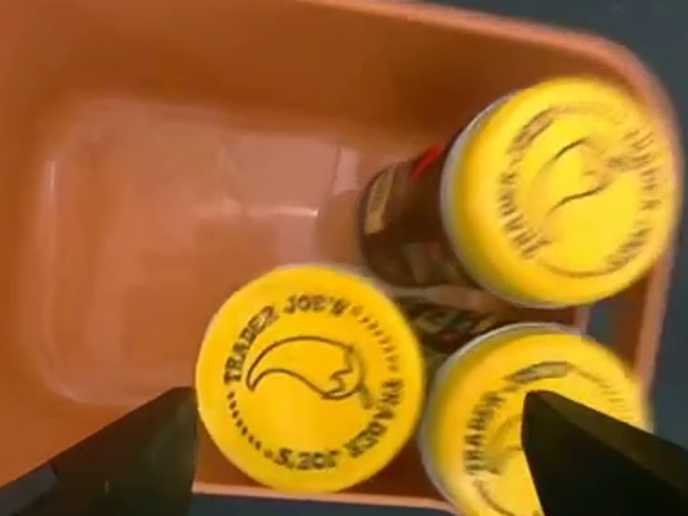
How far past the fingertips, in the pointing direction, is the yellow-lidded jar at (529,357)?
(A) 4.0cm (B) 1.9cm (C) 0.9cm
B

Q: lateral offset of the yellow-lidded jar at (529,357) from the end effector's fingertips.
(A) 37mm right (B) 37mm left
A

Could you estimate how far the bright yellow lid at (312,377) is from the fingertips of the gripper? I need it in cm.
1.8cm

